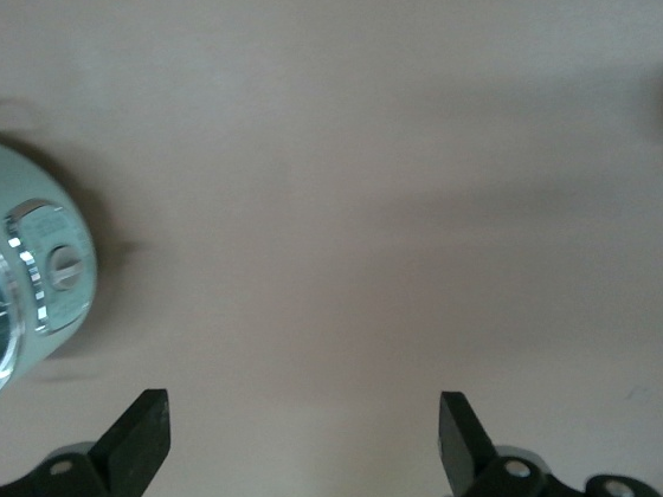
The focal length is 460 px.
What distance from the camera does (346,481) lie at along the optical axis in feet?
1.941

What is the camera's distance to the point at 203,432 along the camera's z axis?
576 millimetres

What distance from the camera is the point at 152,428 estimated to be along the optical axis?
13.9cm

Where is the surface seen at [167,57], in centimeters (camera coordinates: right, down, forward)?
(-15.6, -18.2, 43.2)

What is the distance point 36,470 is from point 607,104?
0.499 meters

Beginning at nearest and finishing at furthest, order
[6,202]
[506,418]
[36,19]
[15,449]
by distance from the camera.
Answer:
[6,202]
[36,19]
[506,418]
[15,449]

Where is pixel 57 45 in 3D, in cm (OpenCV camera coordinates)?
(-26.1, -19.4, 43.2)

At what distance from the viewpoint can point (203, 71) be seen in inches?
17.11

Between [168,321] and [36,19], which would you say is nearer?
[36,19]

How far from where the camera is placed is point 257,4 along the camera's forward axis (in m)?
0.414

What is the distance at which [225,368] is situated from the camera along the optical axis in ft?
1.782

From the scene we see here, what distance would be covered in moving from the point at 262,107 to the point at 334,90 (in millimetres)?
72

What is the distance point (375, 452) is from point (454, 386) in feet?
0.440

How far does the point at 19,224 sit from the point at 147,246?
0.431 feet

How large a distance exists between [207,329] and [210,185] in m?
0.168

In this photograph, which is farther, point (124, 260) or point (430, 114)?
point (124, 260)

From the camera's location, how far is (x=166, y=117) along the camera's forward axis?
45.0cm

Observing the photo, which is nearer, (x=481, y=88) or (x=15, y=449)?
(x=481, y=88)

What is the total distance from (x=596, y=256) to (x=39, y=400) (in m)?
0.673

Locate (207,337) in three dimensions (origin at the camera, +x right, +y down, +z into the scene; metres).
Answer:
(-0.143, 0.103, 0.531)

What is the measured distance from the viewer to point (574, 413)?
21.42 inches

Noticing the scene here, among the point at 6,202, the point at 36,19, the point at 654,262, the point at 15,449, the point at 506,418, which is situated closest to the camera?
the point at 6,202

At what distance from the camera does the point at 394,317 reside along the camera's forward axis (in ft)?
1.681
